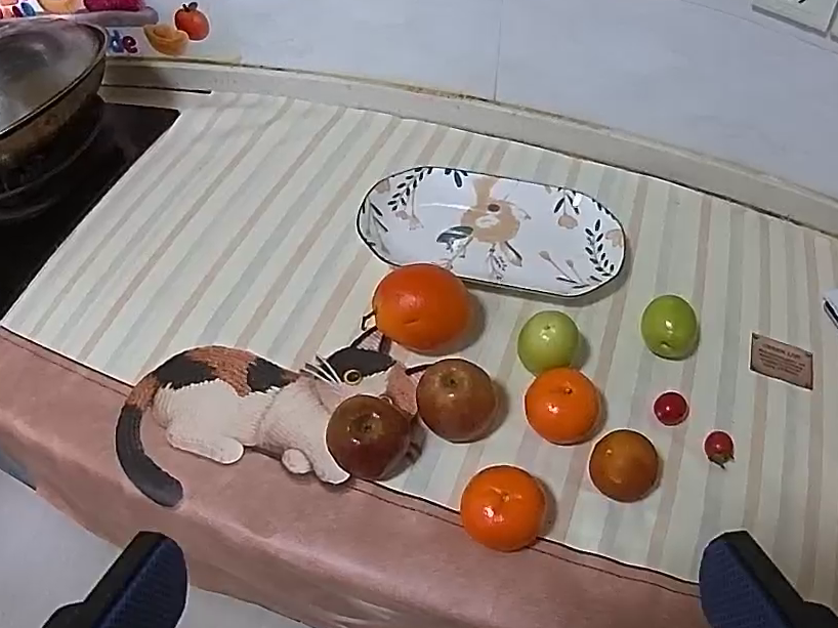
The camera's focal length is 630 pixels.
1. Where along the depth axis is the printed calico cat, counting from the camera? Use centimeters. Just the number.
53.9
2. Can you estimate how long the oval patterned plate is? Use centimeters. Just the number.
27.9
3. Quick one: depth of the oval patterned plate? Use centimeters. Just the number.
64.9
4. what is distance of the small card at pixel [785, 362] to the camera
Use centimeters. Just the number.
57.1
